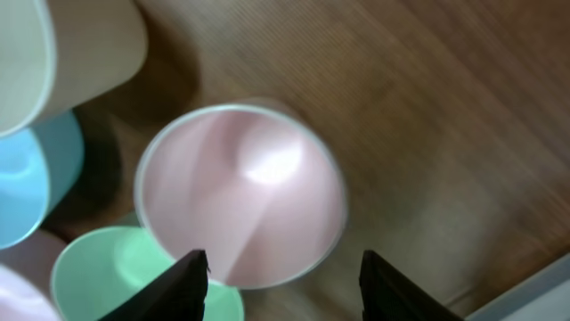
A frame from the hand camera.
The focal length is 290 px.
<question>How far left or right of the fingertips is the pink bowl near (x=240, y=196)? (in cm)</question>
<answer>2.5 centimeters to the left.</answer>
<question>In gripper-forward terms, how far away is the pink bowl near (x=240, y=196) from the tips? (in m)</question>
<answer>0.074 meters.</answer>
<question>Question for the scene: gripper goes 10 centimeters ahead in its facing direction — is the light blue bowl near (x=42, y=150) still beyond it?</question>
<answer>No.</answer>
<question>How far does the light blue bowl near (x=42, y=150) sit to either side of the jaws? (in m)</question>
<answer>0.120 meters to the left.</answer>
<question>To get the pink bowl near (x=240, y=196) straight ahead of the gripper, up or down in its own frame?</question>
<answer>Down.</answer>
